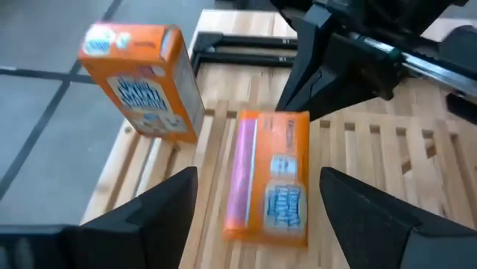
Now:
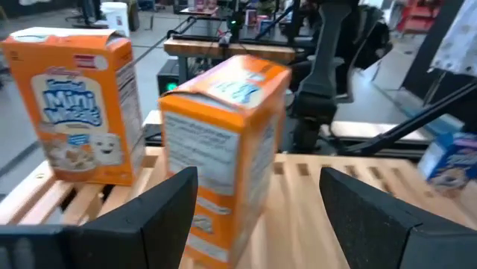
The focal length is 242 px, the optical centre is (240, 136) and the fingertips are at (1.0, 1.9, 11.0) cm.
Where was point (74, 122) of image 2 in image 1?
[145, 107]
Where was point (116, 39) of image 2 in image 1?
[166, 39]
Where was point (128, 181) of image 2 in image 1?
[193, 141]
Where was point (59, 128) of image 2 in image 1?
[136, 110]
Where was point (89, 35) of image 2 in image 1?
[144, 43]
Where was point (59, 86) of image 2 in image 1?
[129, 84]
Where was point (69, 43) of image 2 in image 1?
[129, 55]
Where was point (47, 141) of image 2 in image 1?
[128, 116]
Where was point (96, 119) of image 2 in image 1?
[162, 106]
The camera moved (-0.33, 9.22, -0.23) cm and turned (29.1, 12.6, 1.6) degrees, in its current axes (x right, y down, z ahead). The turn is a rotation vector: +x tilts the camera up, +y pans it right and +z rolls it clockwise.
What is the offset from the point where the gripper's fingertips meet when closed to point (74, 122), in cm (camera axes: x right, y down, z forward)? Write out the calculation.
Same point in image 1: (145, 107)
Lens distortion: small
With the camera's turn undone = (145, 107) rotated by (-29.1, -12.6, -1.6) degrees = (65, 245)
Shift in y = 245 - 122 = 123 px
Pixels from centre = 245 - 136 = 109 px
Depth = (focal length * move down - pixels from centre * move ahead) / shift = (242 * 9.22 - 109 * (-0.23)) / 123 = (2231.24 - (-25.07)) / 123 = 2256.31 / 123 = 18.3 cm
Right of the camera ≈ -12.7 cm
Down from the camera ≈ -1.1 cm
From the fingertips = (right, down, depth) - fingertips = (-12.7, -1.1, 18.3) - (1.0, 1.9, 11.0) = (-13.7, -3.0, 7.3) cm
Would the fingertips close on that exact spot? no
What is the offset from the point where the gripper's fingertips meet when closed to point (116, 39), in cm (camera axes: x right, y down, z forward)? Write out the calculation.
Same point in image 1: (166, 39)
Lens distortion: small
With the camera's turn undone = (166, 39) rotated by (-29.1, -12.6, -1.6) degrees = (108, 167)
Shift in y = 167 - 39 = 128 px
Pixels from centre = 167 - 136 = 31 px
Depth = (focal length * move down - pixels from centre * move ahead) / shift = (242 * 9.22 - 31 * (-0.23)) / 128 = (2231.24 - (-7.13)) / 128 = 2238.37 / 128 = 17.5 cm
Right of the camera = (x - centre x) * depth / focal length = (116 - 240) * 17.5 / 242 = -9.0 cm
Down from the camera = (y - centre y) * depth / focal length = (39 - 136) * 17.5 / 242 = -7.0 cm
From the fingertips = (right, down, depth) - fingertips = (-9.0, -7.0, 17.5) - (1.0, 1.9, 11.0) = (-10.0, -8.9, 6.5) cm
Would the fingertips close on that exact spot? no
